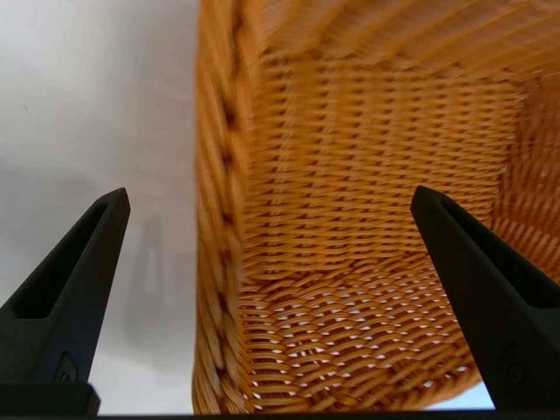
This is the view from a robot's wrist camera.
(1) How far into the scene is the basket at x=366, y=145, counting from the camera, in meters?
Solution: 0.217 m.
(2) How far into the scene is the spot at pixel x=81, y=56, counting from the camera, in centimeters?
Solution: 14.3 cm.
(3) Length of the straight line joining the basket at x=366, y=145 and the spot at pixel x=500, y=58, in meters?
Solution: 0.089 m.
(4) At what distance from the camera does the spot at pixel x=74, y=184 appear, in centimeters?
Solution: 15.6 cm.
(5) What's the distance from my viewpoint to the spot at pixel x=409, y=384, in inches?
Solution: 7.5 in.
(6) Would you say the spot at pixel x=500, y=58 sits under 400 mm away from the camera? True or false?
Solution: True.
